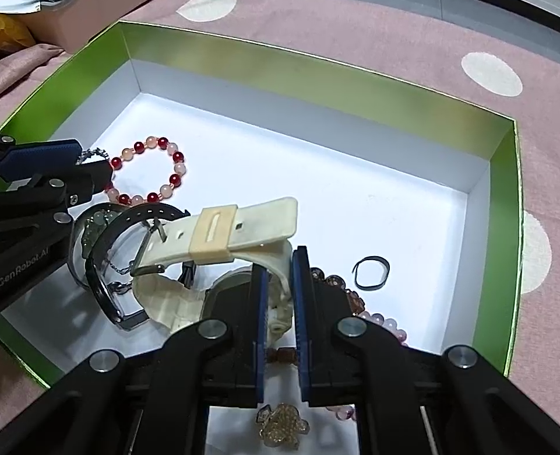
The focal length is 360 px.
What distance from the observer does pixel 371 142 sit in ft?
0.72

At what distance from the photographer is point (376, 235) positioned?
0.21 m

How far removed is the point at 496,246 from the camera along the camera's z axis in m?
0.15

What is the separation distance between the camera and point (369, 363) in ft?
0.23

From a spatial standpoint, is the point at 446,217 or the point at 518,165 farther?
the point at 446,217

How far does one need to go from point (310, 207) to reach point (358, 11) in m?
0.26

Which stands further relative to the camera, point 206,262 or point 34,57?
point 34,57

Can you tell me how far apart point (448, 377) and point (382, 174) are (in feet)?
0.60

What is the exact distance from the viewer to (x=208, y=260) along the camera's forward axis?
111mm

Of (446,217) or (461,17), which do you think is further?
(461,17)

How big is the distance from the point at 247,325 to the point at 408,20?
38.0cm

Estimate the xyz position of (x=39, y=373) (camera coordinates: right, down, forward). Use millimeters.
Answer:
(-94, 63, 111)

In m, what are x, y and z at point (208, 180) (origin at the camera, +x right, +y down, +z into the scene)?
(-0.046, -0.030, 0.230)

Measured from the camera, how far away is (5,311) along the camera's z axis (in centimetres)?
18.0

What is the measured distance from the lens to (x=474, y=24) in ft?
3.75

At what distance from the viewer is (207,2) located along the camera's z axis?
352mm

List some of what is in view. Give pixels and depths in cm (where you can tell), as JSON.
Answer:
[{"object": "gold charm", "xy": [282, 424], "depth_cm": 15.1}, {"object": "cream watch", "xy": [247, 226], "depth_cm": 11.1}, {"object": "small black ring", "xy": [369, 272]}, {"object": "pink bead bracelet", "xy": [381, 322]}]

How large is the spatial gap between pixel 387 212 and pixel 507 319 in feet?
0.38
